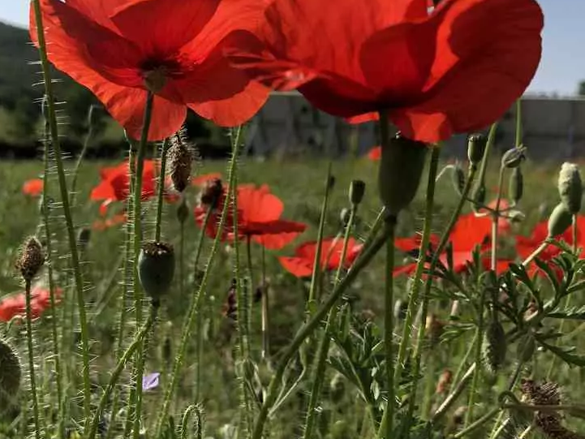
Along whichever side is longest, how long is the poppy seed pod seen at 400,172 in centimeters? A rough figure will do. Write numbers in words. Answer: Two centimetres.
I'm trying to figure out if the blurred red poppy seen at 402,48 or the poppy stem seen at 51,126 is closer to the camera. Which? Answer: The blurred red poppy.
I'm curious how wide the poppy seed pod seen at 400,172 is. Use centimeters. A rough figure will do. Write numbers in words. Answer: One centimetre.
